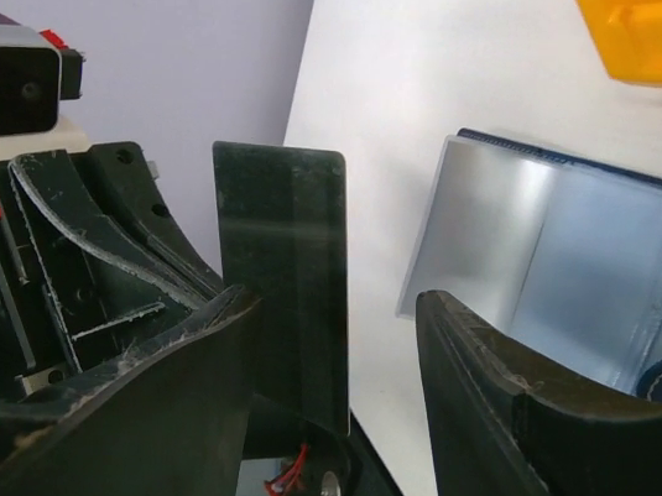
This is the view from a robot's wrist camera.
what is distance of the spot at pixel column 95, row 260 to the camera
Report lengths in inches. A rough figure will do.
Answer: About 9in.
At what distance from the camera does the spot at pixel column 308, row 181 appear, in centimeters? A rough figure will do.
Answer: About 14cm.
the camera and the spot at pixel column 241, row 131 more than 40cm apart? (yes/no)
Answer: Yes.
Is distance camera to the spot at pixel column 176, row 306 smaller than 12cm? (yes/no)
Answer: No.
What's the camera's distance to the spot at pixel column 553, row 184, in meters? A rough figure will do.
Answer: About 0.23m.
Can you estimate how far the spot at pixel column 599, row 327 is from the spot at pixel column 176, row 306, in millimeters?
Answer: About 156mm.
